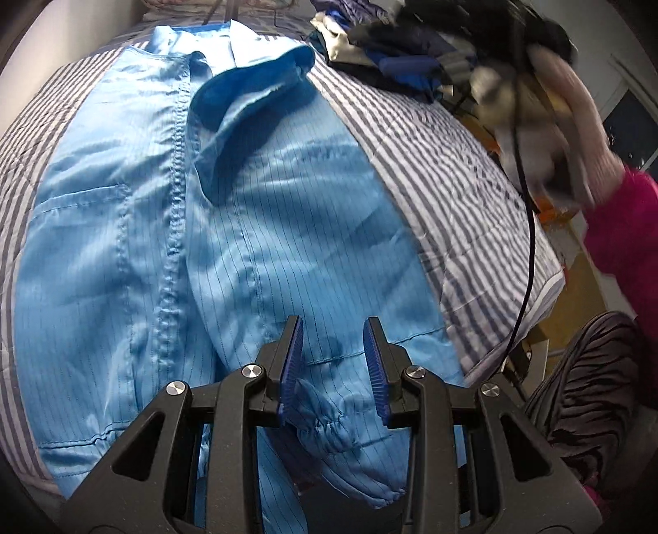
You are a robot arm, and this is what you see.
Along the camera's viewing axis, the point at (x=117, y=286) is 11.2 centimetres out.
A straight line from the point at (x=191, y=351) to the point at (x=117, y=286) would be 6.2 centimetres long.
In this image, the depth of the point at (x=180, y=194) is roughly 15.5 centimetres.
